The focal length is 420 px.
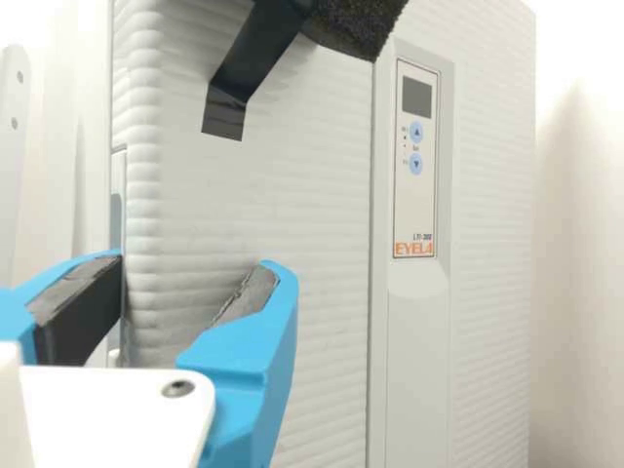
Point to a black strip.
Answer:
(258, 58)

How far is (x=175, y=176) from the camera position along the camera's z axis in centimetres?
12.3

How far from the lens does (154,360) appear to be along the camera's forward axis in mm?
120

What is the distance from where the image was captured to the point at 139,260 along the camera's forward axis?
11.8 cm

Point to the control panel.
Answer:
[414,200]
